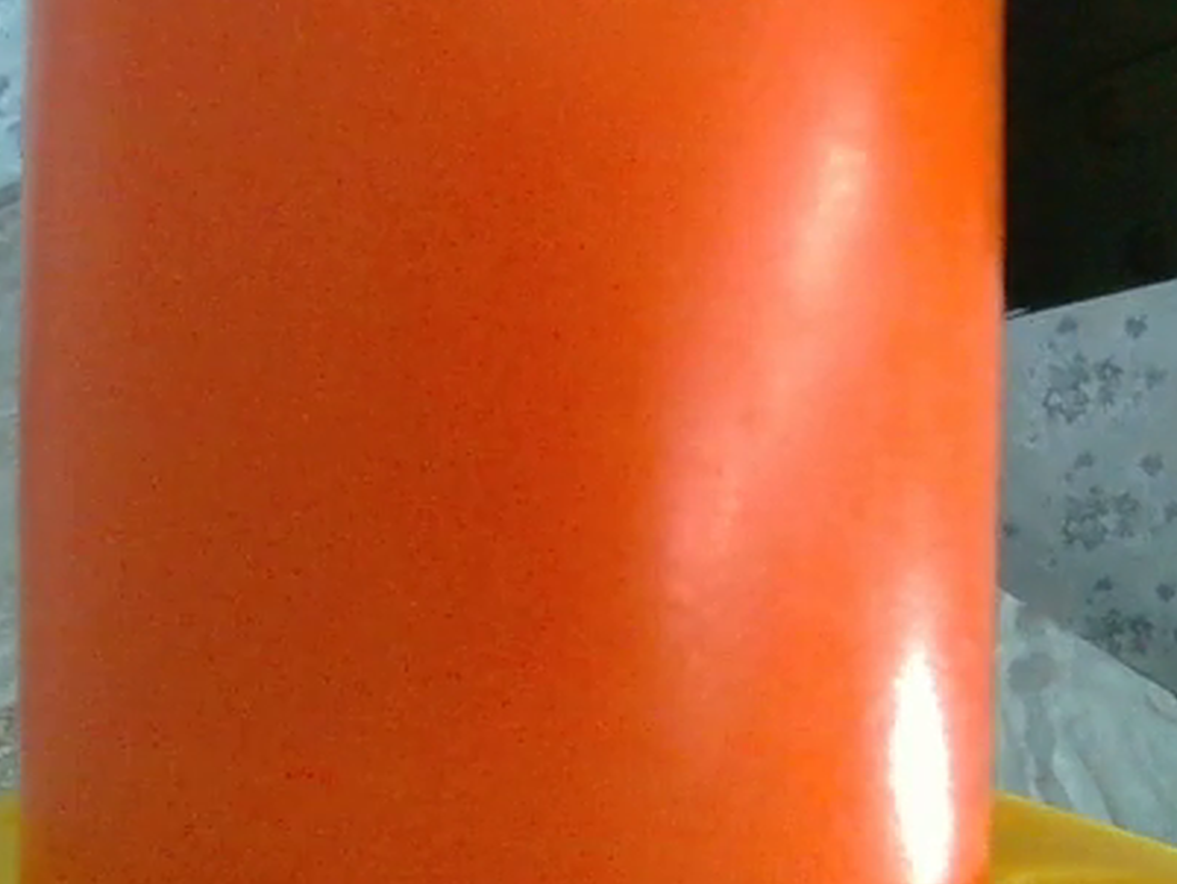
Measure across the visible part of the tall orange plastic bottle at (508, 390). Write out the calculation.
Real span ~ 5.0 cm
Edge pixels: (24, 388), (993, 393)
Apparent span = sqrt((993 - 24)**2 + (393 - 388)**2) = 969 px
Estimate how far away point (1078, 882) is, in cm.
6.8
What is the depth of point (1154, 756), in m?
0.594
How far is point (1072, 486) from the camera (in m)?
0.682
